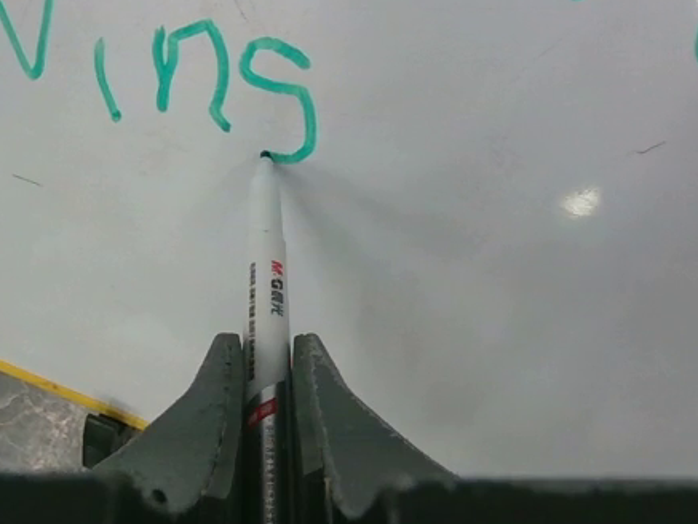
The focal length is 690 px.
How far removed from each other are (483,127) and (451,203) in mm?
22

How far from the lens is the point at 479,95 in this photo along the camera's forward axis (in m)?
0.164

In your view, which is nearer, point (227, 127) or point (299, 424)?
point (299, 424)

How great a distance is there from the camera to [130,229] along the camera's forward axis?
214mm

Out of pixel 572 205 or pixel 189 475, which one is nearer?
pixel 189 475

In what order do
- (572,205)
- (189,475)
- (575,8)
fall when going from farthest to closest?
1. (572,205)
2. (575,8)
3. (189,475)

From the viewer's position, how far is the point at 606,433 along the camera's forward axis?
21.1cm

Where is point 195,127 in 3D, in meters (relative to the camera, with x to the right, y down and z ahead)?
(-0.042, -0.037, 0.187)

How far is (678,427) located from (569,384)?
32 millimetres

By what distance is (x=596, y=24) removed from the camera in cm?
15.0

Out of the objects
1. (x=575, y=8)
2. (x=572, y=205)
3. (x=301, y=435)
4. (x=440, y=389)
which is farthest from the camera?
(x=440, y=389)

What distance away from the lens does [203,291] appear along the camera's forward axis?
8.68 inches

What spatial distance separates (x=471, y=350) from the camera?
0.206 m

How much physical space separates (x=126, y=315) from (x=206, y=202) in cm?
6.3

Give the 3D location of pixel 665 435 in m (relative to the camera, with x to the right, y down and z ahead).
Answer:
(0.090, 0.050, 0.206)

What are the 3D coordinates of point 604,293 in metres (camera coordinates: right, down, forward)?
(0.065, 0.008, 0.184)

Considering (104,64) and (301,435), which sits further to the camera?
(104,64)

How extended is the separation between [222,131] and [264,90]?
0.059ft

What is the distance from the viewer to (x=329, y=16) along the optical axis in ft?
0.532

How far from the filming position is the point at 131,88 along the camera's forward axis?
0.609 ft

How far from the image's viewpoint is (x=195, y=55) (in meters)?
0.175

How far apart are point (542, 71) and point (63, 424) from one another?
9.87 inches

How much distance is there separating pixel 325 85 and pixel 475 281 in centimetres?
6.7
